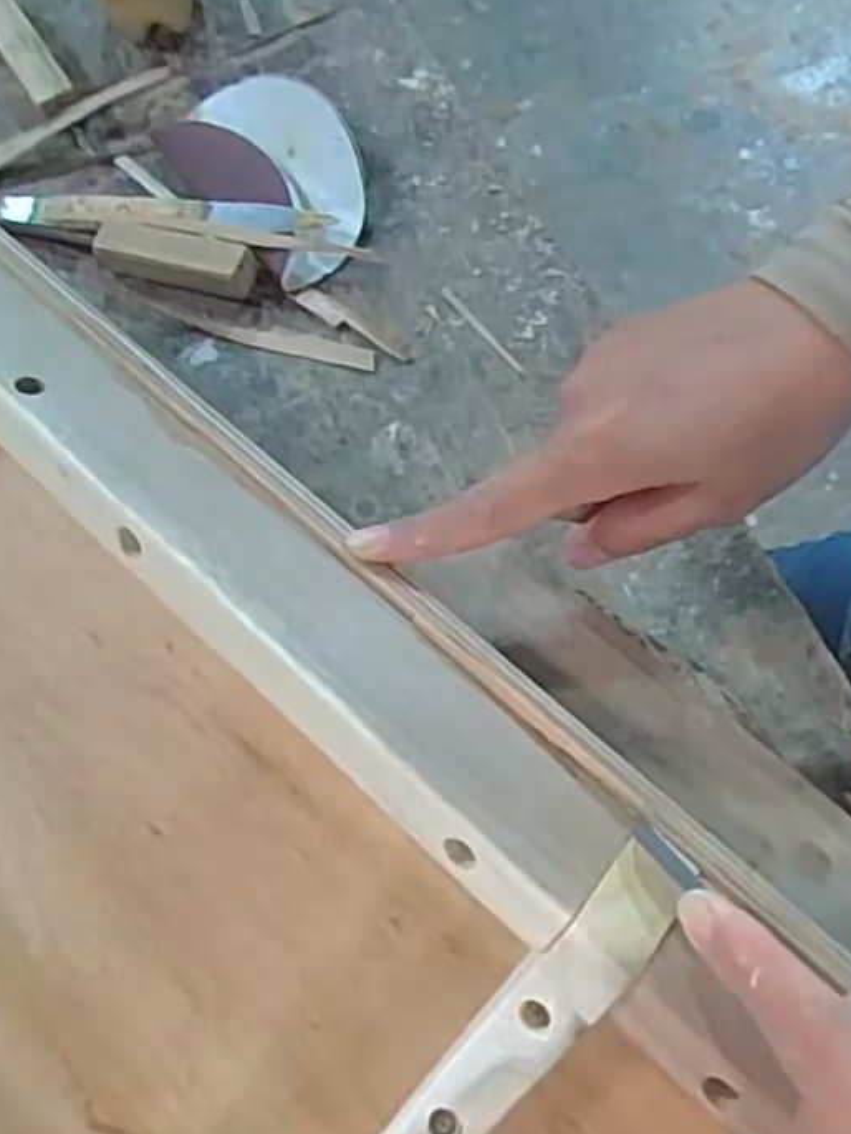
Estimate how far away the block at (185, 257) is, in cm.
46.2
